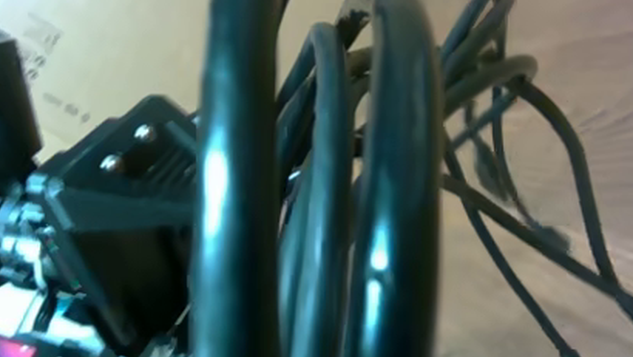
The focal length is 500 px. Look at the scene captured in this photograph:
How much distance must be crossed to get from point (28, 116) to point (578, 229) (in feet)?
1.488

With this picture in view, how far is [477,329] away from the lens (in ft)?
1.658

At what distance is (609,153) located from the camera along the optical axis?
1.613 ft

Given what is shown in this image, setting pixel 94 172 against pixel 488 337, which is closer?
pixel 94 172

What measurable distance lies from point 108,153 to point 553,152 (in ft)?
1.590

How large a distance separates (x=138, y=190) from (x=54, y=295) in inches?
4.03

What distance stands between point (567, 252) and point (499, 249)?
7.4 centimetres

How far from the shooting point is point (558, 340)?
43.4 cm

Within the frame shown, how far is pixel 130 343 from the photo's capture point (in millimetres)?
224

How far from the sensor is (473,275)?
54.8 cm

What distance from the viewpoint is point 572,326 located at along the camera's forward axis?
1.418 feet

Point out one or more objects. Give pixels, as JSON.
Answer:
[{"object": "cables", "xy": [257, 240]}]

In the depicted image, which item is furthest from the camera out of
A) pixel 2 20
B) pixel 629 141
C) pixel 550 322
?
pixel 2 20

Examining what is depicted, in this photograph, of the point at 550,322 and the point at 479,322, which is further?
the point at 479,322

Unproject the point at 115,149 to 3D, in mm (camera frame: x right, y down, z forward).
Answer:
(-77, -11, 185)

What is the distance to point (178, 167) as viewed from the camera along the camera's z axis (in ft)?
0.628

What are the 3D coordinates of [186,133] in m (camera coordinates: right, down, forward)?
(-0.053, -0.018, 0.201)

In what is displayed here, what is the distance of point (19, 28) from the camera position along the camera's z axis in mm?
763
